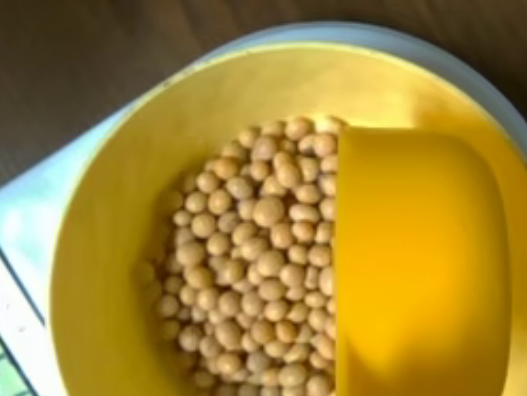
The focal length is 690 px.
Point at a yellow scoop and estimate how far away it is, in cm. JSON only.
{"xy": [421, 250], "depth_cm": 11.1}
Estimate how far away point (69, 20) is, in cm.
23.5
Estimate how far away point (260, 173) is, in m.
0.185
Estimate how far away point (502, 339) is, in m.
0.115
